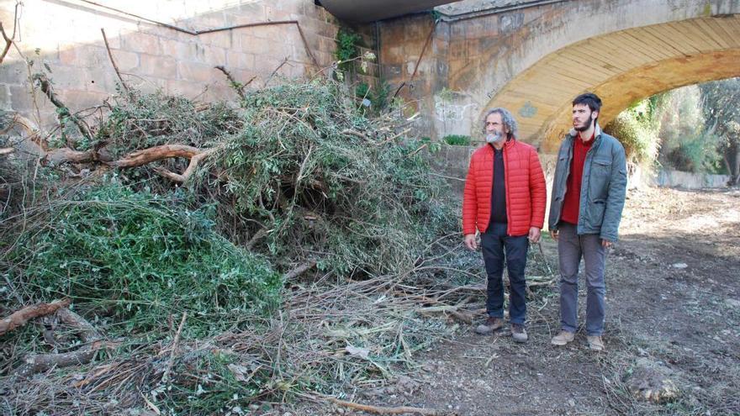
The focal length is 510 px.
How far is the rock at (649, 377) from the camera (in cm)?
295.1
